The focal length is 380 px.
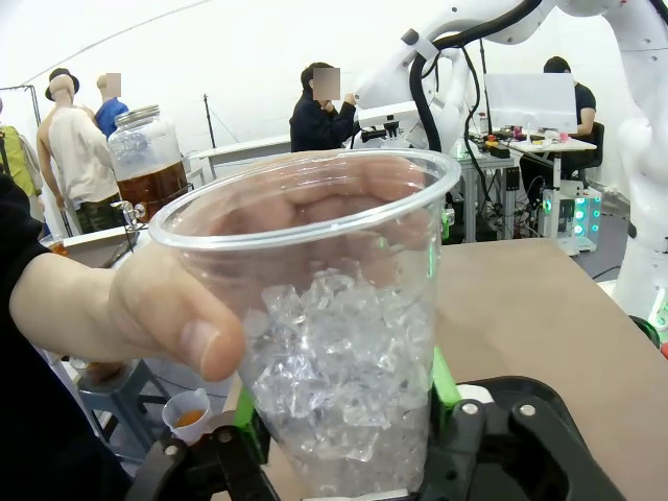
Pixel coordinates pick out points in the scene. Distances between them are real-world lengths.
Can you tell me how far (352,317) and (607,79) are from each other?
3961 millimetres

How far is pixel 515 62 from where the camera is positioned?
3.22 metres

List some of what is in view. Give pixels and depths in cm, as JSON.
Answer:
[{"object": "jar", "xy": [146, 157], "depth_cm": 70.0}, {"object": "cup", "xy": [344, 365], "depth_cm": 10.2}]

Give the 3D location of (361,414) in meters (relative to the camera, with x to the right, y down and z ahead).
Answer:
(0.006, 0.044, 0.109)

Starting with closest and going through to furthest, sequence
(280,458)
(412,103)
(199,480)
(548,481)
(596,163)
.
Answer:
1. (548,481)
2. (199,480)
3. (280,458)
4. (412,103)
5. (596,163)

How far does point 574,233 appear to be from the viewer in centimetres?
246.2

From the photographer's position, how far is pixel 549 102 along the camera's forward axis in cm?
190.0

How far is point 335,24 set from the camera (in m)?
3.20

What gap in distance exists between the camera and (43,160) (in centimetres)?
195.1

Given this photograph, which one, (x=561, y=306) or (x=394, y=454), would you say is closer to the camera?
(x=394, y=454)

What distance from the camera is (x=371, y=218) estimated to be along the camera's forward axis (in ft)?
0.27

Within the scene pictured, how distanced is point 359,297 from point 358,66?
392.9 cm

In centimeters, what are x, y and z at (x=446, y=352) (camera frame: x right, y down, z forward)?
(13.8, 10.7, 47.8)

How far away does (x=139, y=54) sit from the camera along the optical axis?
3.13 meters

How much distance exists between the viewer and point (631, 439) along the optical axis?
0.29 metres

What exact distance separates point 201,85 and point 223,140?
653mm

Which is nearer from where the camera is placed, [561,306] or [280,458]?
[280,458]

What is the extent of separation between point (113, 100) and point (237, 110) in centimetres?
169.6
